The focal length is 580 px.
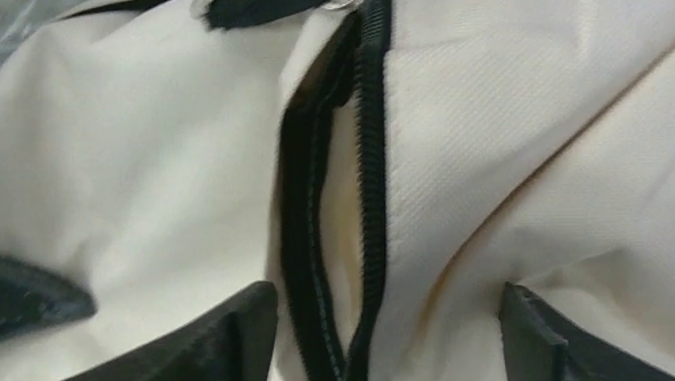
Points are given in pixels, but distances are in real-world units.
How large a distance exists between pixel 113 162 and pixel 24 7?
17.7cm

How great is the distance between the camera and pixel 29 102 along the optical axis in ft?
0.746

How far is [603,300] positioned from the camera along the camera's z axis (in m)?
0.160

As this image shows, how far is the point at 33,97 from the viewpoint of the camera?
8.94 inches

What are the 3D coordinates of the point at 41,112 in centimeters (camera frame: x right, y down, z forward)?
(-10.7, -2.8, 22.8)

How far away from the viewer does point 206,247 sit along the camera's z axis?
219 millimetres

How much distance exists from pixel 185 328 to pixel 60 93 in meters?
0.151

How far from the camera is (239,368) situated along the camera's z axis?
0.397ft

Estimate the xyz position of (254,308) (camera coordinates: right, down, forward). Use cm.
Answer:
(-1.8, 2.7, 13.2)

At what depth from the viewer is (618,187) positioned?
0.156 m

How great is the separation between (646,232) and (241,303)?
0.370ft

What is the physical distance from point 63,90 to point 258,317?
13.6cm

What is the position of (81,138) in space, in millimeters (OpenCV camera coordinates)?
(-93, -19, 226)

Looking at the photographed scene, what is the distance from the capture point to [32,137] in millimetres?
230

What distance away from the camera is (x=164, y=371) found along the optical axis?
3.45 inches

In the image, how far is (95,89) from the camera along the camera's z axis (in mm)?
218
